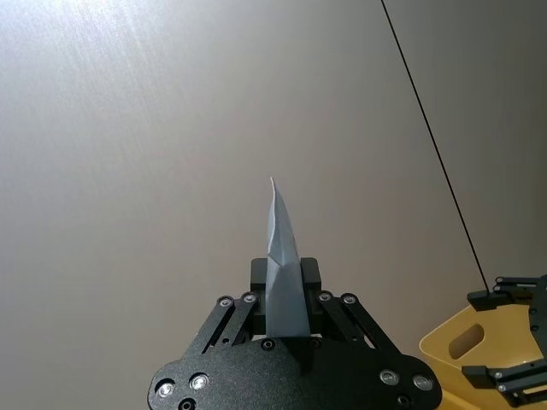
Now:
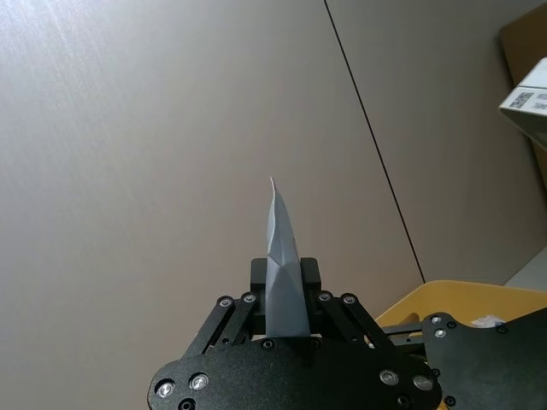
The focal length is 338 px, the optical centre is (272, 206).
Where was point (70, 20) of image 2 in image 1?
[146, 30]
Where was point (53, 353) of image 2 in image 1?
[124, 340]
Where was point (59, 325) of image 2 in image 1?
[130, 314]
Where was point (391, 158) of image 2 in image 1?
[451, 160]
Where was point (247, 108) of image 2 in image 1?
[306, 110]
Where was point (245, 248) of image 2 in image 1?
[303, 249]
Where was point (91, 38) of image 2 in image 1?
[163, 45]
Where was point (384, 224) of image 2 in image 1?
[444, 228]
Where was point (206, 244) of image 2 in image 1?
[265, 243]
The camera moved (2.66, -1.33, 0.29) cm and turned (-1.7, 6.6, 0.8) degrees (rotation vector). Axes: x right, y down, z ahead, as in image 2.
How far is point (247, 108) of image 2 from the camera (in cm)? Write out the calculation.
In image 1: (306, 110)
Lens distortion: small
Corrected for the turn = (306, 110) rotated by (1.7, -6.6, -0.8) degrees = (266, 99)
Parallax in x = 266 − 247 = 19 px
Pixels from centre = 266 − 272 = -6 px
Depth = (focal length × move right − pixels from centre × move ahead) / parallax = (338 × 2.66 − (-6) × 0.29) / 19 = (899.08 − (-1.74)) / 19 = 900.82 / 19 = 47.4 cm
